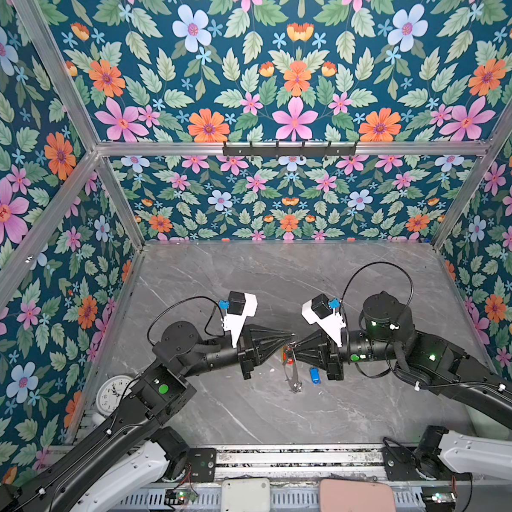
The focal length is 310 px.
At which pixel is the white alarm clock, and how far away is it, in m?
(114, 389), 0.836 m
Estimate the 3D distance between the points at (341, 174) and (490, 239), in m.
0.510
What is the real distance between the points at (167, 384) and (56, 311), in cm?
50.6
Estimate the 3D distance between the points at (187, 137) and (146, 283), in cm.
51.4
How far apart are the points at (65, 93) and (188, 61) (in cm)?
33.8
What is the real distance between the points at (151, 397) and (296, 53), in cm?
82.2
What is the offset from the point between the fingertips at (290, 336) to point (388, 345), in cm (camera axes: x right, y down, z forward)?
15.5, -0.1, -7.5
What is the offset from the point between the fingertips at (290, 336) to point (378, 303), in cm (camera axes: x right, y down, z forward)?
13.9, -7.0, -7.5
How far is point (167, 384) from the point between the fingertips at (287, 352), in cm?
22.3
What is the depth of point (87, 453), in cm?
44.4
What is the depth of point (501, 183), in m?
0.936
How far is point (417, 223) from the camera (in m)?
1.205
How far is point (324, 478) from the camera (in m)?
0.736
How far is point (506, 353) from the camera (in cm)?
92.1
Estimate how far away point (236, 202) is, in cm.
112.6
